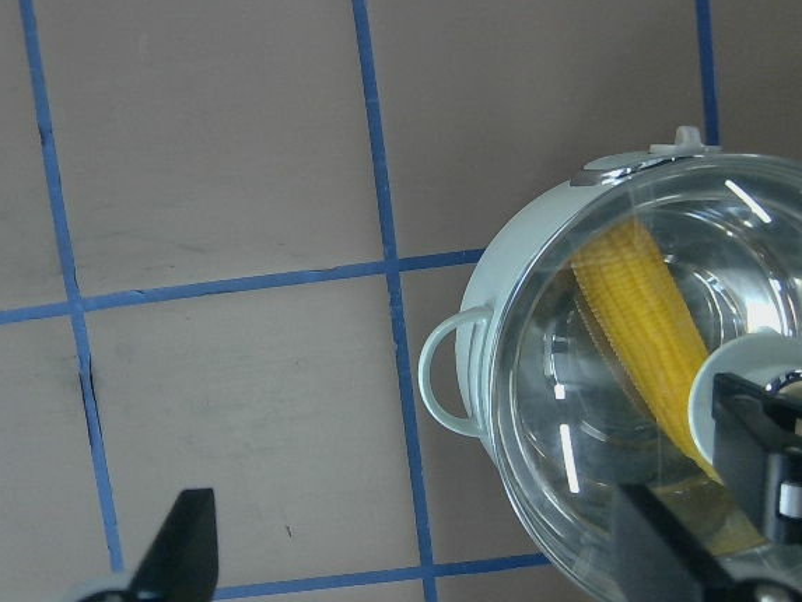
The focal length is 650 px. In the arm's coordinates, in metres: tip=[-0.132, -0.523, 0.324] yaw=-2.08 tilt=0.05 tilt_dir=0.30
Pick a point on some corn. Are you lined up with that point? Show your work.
Corn: at (638, 307)
Where the gripper would land: (390, 313)
Gap right in the picture ≈ 0.146 m
Gap up in the picture ≈ 0.017 m
Picture right, in the arm's axes = (cos(yaw), sin(yaw)) = (cos(-2.08), sin(-2.08)) = (-0.487, -0.873)
Picture up, in the arm's axes = (-sin(yaw), cos(yaw)) = (0.873, -0.487)
Move = gap right × picture right + gap up × picture up = 0.146 × (-0.487, -0.873) + 0.017 × (0.873, -0.487) = (-0.056, -0.136) m
Goal = tip + move = (-0.132, -0.523) + (-0.056, -0.136) = (-0.188, -0.659) m
Length of the move = √((-0.056)² + (-0.136)²) = 0.147 m
Lined up (within 0.02 m)? 0.147 ≥ 0.02, so no
